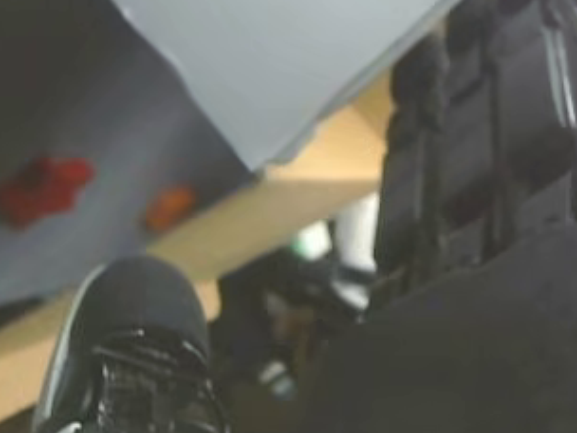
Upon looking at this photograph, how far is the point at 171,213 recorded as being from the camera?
0.637 m

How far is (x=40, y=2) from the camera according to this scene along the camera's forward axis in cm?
32.0

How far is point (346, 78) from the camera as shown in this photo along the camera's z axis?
167 mm

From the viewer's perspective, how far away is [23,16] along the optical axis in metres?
0.322
